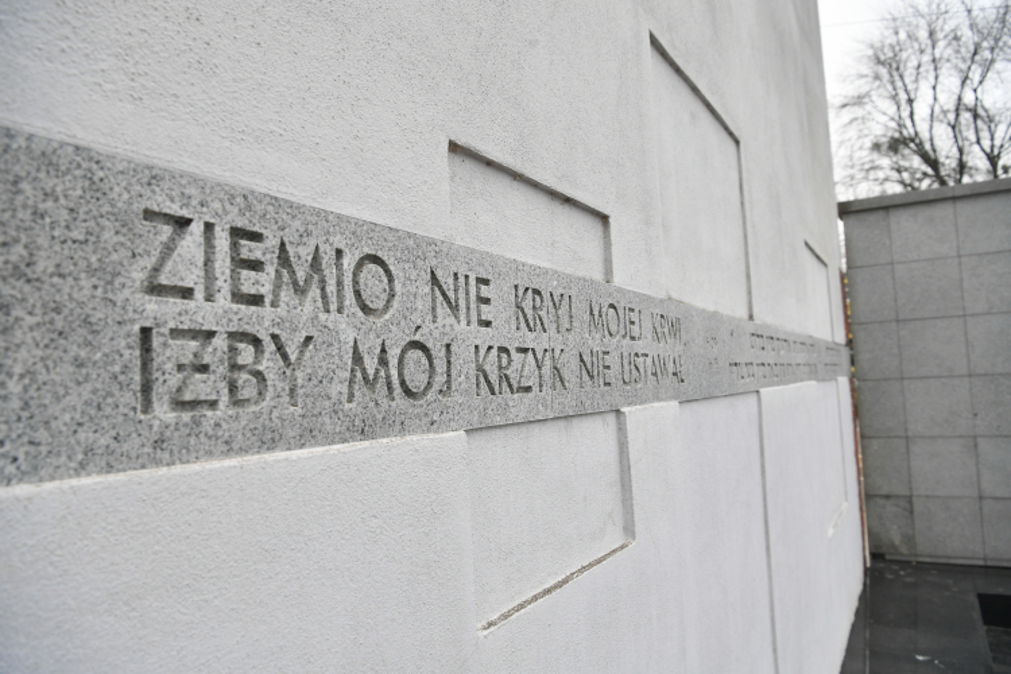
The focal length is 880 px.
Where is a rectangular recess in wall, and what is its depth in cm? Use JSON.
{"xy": [698, 194], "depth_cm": 338.5}
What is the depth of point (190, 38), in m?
1.75
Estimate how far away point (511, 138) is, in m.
2.25
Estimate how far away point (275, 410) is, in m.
1.80
